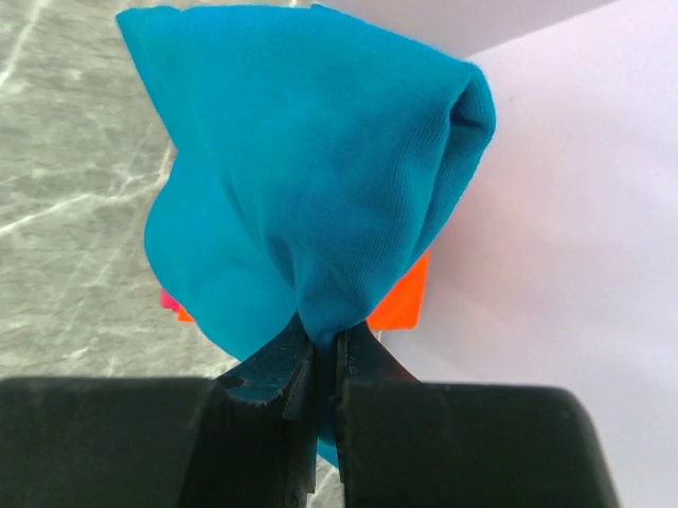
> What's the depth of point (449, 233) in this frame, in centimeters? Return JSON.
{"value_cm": 45.0}
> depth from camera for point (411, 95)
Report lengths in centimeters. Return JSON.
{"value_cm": 10.4}
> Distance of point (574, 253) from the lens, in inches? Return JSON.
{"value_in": 13.2}
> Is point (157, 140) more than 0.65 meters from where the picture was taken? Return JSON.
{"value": false}
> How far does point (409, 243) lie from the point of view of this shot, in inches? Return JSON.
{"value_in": 4.4}
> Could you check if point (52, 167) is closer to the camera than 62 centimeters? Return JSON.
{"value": true}
